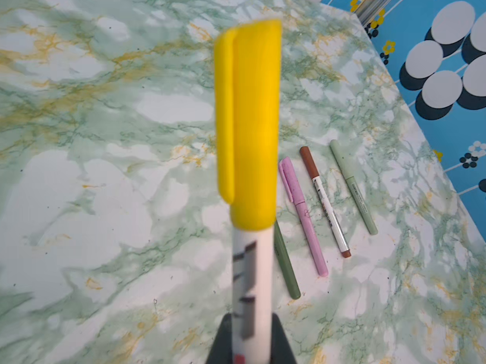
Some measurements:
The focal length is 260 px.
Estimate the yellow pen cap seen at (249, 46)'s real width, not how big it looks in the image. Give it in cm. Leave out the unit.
1.3
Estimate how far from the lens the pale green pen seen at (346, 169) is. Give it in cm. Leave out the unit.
38.0
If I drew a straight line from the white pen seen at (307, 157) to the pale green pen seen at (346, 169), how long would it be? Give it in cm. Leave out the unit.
7.2
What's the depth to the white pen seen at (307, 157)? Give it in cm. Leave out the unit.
34.8
